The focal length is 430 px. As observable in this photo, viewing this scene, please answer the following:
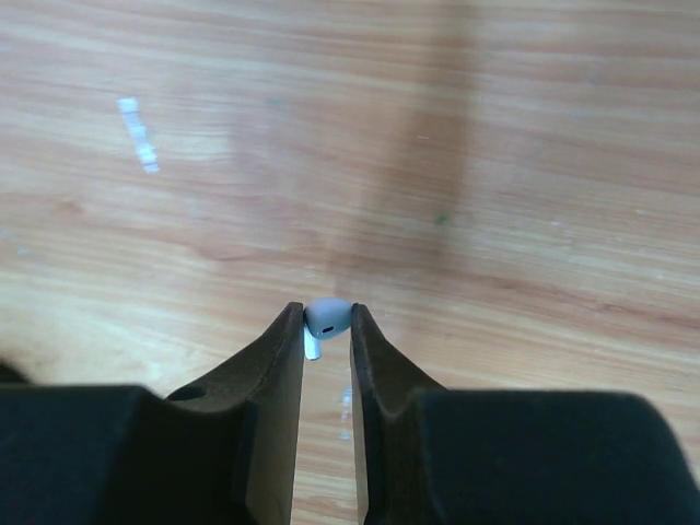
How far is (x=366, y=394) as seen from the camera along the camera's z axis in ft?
0.248

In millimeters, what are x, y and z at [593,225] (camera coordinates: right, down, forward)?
(81, -11, 138)

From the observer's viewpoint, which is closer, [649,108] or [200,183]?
[649,108]

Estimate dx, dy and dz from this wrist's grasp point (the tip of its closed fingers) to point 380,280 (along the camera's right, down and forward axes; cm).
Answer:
(1.9, -1.2, 1.5)

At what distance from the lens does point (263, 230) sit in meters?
0.159

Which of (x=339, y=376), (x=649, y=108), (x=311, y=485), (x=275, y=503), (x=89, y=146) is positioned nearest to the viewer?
(x=275, y=503)

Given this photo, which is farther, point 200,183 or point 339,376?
point 339,376

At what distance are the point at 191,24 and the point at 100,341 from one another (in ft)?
0.531

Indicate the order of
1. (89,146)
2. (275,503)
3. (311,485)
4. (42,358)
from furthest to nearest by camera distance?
(311,485)
(42,358)
(89,146)
(275,503)

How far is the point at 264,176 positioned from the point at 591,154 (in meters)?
0.104

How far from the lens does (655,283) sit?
14.7 centimetres

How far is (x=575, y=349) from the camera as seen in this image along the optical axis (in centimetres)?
16.8

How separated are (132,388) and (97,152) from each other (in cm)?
14.6

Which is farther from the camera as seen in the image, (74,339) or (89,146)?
(74,339)

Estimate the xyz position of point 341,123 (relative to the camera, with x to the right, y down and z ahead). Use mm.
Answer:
(-2, -43, 133)

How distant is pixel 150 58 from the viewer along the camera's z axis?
131 mm

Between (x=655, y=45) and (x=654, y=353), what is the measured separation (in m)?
0.114

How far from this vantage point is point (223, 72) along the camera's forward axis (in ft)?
0.425

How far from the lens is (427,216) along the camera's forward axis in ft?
0.478

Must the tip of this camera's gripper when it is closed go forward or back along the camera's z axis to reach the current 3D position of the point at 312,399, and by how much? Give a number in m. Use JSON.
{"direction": "forward", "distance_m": 0.062}

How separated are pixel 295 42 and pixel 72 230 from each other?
122mm

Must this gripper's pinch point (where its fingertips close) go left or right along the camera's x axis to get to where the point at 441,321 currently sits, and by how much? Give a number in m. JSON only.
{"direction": "right", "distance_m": 0.044}

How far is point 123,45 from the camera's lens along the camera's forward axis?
12.9cm

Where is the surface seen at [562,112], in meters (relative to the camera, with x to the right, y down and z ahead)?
(0.062, -0.042, 0.121)

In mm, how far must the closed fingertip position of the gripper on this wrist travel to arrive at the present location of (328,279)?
22

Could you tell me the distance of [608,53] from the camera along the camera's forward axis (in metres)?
0.111

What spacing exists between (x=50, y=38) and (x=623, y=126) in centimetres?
17.5
